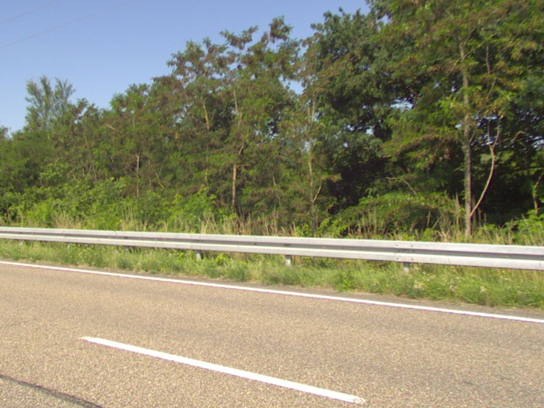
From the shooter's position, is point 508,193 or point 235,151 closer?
point 235,151

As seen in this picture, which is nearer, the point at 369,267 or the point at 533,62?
the point at 369,267

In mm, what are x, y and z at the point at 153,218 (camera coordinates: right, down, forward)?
(-3925, 464, 18858)

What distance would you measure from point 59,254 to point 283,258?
534 centimetres

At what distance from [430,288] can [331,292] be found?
4.57ft

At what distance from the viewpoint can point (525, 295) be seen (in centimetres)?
819

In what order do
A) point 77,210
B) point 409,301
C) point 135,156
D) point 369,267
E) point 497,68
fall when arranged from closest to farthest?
point 409,301 → point 369,267 → point 497,68 → point 77,210 → point 135,156

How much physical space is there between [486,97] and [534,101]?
4.13 meters

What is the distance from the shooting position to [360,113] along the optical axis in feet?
71.2

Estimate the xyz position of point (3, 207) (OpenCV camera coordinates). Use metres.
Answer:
(-13.03, 0.20, 26.33)

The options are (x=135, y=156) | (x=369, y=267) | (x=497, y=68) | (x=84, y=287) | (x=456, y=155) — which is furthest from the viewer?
(x=135, y=156)

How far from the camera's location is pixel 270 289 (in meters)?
9.52

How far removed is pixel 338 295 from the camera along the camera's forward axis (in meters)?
8.90

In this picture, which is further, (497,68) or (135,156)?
(135,156)

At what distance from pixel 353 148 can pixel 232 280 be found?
12.7 metres

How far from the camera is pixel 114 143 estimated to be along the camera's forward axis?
96.9ft

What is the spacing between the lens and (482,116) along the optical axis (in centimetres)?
1690

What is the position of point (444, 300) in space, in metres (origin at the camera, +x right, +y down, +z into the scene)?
(2.27, 1.27, 8.52)

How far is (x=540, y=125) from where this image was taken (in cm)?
1994

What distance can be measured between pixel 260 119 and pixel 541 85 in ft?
27.1

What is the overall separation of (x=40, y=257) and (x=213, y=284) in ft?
18.6

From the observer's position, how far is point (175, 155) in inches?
1049

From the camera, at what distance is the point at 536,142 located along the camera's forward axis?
78.2 feet
